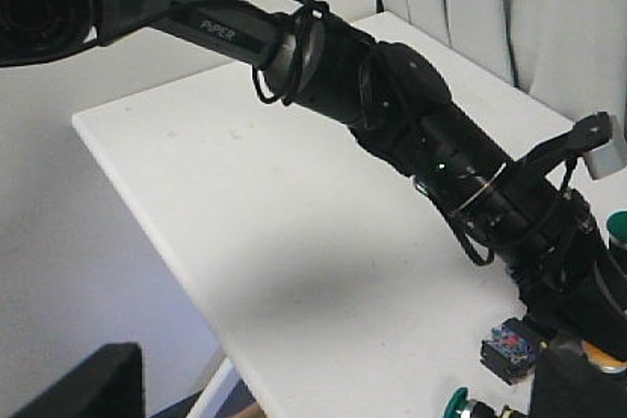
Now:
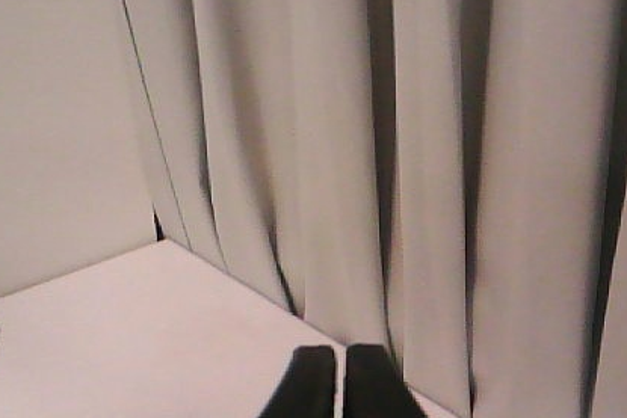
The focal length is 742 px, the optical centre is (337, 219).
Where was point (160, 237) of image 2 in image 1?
[380, 9]
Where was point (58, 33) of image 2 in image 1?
out of view
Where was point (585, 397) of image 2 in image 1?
out of view
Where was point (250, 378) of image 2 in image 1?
hidden
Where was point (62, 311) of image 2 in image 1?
hidden
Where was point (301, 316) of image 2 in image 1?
[526, 89]
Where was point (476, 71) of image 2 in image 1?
out of view
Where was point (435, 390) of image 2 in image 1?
out of view
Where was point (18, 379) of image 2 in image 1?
[273, 129]
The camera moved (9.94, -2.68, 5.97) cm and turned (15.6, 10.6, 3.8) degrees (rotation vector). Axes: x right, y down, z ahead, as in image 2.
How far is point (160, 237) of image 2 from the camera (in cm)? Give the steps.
In image 1: (380, 9)
Lens distortion: small
Corrected for the turn = (380, 9) rotated by (-15.6, -10.6, -3.8) degrees = (235, 218)
Shift in x = 235 - 160 = 75 px
Pixels from centre = 235 - 337 = -102 px
Depth = (focal length * move right - pixels from centre * move ahead) / shift = (742 * 9.94 - (-102) * 5.97) / 75 = (7375.48 - (-608.94)) / 75 = 7984.42 / 75 = 106.5 cm
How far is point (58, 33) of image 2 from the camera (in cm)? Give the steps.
In image 1: out of view, so can't triangulate
Depth: about 88.0 cm
